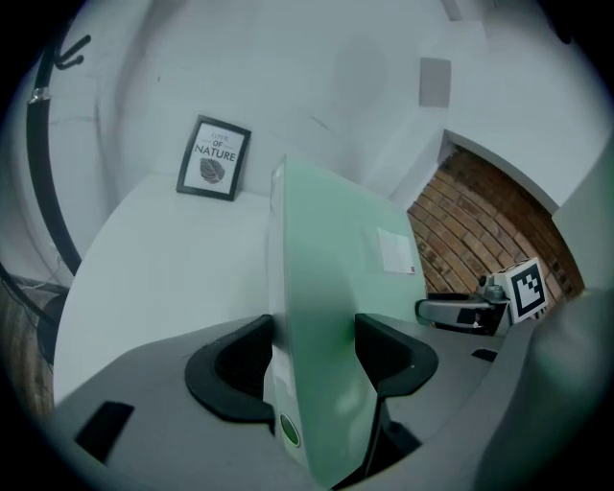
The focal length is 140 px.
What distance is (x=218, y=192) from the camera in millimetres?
331

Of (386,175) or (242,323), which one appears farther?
(386,175)

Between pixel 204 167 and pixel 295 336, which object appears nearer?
pixel 295 336

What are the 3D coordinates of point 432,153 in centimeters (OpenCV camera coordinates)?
(55.1, -41.4, 48.0)

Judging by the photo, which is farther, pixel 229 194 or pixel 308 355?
pixel 229 194

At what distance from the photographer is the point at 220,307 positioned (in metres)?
0.179

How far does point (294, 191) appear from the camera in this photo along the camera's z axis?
0.102 metres

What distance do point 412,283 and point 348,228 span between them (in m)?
0.103

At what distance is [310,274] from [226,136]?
0.426m

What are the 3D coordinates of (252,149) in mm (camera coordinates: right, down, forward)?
(-171, -283, 368)

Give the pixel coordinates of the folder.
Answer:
[326,288]

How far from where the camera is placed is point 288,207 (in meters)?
0.097

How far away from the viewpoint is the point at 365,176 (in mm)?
625

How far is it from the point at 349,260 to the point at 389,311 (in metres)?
0.064

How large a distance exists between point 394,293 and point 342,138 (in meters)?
0.546

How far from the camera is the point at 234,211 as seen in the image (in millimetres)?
342

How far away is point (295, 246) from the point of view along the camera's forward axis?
0.092 m

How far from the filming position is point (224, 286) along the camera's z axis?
8.06 inches
